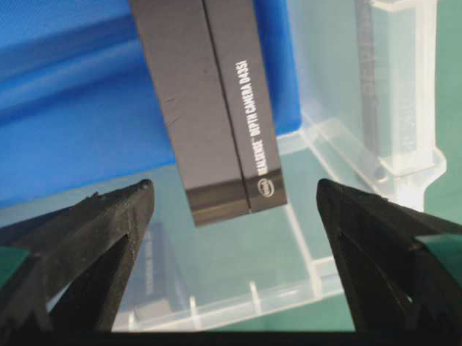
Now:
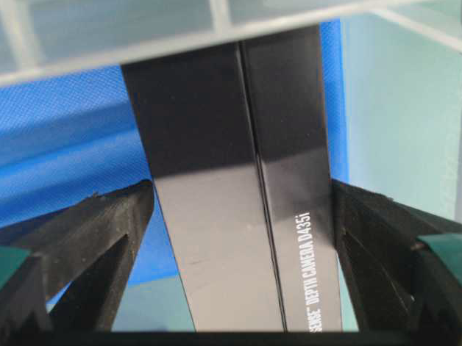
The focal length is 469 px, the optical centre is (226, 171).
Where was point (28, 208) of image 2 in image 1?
[50, 107]
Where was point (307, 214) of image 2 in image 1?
[244, 63]
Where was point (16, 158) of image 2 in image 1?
[41, 65]
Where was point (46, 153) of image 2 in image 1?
[63, 61]
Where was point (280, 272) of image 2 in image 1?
[230, 109]
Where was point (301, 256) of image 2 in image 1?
[244, 96]
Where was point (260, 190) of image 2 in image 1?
[211, 44]
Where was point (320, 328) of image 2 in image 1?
[263, 157]
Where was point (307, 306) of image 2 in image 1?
[252, 137]
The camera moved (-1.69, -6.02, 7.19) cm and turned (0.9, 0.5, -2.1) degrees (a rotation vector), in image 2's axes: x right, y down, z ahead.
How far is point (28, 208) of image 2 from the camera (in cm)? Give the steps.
In image 1: (50, 107)
Lens distortion: small
With the camera's turn undone = (50, 107) rotated by (-0.9, -0.5, 2.1) degrees = (48, 108)
Shift in y = 108 - 208 = -100 px
Pixels from centre = 108 - 171 = -63 px
Depth = (focal length * move down - pixels from centre * move ahead) / shift = (469 * (-6.02) - (-63) * 7.19) / (-100) = (-2823.38 - (-452.97)) / (-100) = -2370.41 / (-100) = 23.7 cm
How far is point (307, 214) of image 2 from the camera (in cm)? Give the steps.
In image 1: (244, 63)
Lens distortion: small
With the camera's turn undone = (244, 63) rotated by (-0.9, -0.5, 2.1) degrees = (244, 71)
Shift in y = 71 - 214 = -143 px
Pixels from centre = 71 - 171 = -100 px
Depth = (focal length * move down - pixels from centre * move ahead) / shift = (469 * (-6.02) - (-100) * 7.19) / (-143) = (-2823.38 - (-719)) / (-143) = -2104.38 / (-143) = 14.7 cm
